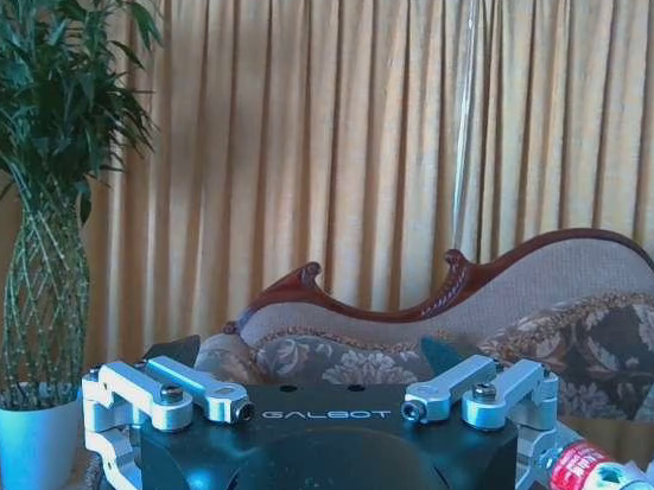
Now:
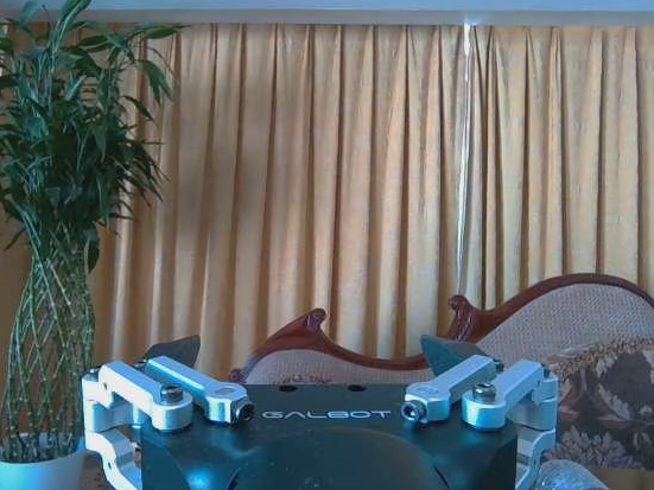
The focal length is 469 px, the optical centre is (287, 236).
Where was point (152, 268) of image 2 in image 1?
[146, 221]
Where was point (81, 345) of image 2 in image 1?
[76, 298]
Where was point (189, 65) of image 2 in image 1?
[180, 8]
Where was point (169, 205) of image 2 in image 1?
[161, 157]
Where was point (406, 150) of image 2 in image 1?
[405, 100]
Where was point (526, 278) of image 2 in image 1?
[522, 232]
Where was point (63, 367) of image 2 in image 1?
[59, 319]
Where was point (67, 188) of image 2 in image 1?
[55, 138]
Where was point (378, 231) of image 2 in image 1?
[374, 185]
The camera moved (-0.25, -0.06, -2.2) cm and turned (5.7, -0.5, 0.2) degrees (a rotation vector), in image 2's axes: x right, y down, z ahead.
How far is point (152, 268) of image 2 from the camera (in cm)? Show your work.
Same point in image 1: (146, 221)
Lens distortion: small
With the camera's turn undone = (146, 221) rotated by (-5.7, 0.5, -0.2) degrees = (150, 268)
Disparity in x = 150 - 152 = -2 px, too small to triangulate
Depth by eye: about 245.1 cm
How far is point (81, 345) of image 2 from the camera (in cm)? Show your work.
Same point in image 1: (76, 298)
Lens distortion: small
With the camera's turn undone = (76, 298) rotated by (-5.7, 0.5, -0.2) degrees = (77, 347)
Disparity in x = 77 - 81 = -4 px, too small to triangulate
Depth by eye: about 190.3 cm
